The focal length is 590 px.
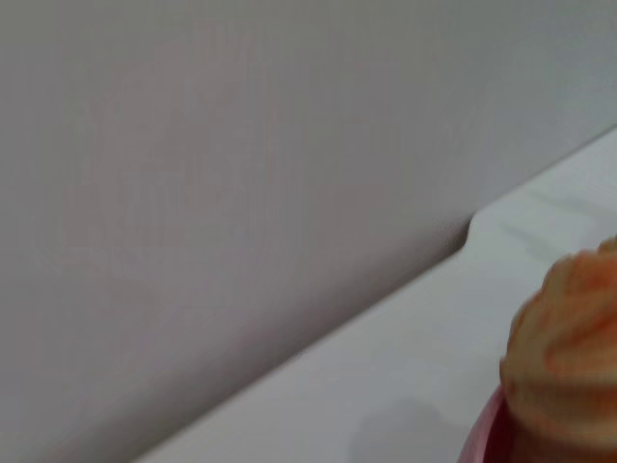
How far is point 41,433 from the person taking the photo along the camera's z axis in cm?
30.4

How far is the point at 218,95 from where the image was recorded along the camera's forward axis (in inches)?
10.65

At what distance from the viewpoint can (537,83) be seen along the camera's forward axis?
45.2 centimetres

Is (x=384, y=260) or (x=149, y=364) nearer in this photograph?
(x=149, y=364)

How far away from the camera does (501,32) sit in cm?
38.9

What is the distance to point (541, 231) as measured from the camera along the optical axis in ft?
1.532

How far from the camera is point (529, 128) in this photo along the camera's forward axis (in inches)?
18.93

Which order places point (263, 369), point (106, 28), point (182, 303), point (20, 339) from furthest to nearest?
point (263, 369) > point (182, 303) > point (20, 339) > point (106, 28)

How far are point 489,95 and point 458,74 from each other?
0.159ft

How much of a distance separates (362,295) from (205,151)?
0.201 metres

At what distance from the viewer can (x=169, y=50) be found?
24.4cm

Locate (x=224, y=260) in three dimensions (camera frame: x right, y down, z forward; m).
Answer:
(-0.043, 0.015, 0.327)

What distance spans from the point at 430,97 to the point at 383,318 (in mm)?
148

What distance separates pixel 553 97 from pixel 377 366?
27.4 centimetres

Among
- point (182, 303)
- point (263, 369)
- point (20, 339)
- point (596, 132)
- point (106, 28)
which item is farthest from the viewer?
point (596, 132)

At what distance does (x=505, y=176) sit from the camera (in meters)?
0.494

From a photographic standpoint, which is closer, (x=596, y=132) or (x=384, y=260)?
(x=384, y=260)

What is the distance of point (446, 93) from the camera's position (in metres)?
0.383

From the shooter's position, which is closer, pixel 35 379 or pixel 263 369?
pixel 35 379

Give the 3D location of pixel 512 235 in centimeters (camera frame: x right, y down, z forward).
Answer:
(16.5, 0.1, 46.3)

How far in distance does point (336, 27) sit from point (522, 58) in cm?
18.7

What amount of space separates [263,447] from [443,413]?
104mm

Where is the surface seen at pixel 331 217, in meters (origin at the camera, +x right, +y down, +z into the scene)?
(0.018, -0.010, 0.371)
